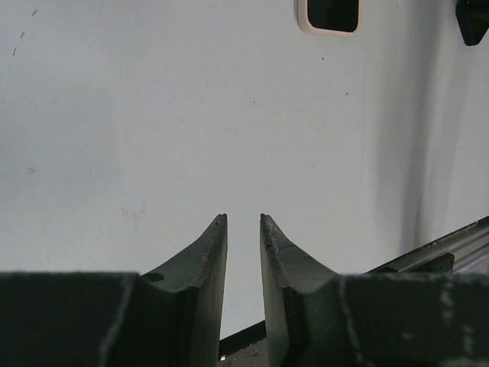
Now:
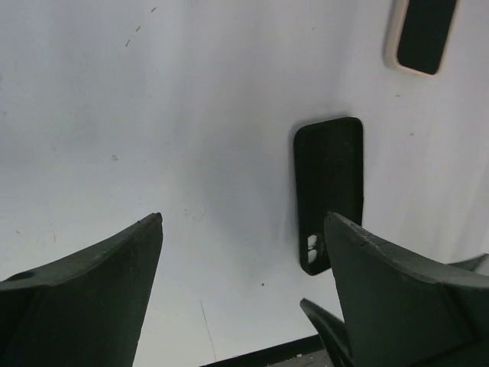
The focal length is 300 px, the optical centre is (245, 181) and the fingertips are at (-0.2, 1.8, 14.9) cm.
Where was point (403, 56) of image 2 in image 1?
[316, 18]
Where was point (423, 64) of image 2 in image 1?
[340, 23]
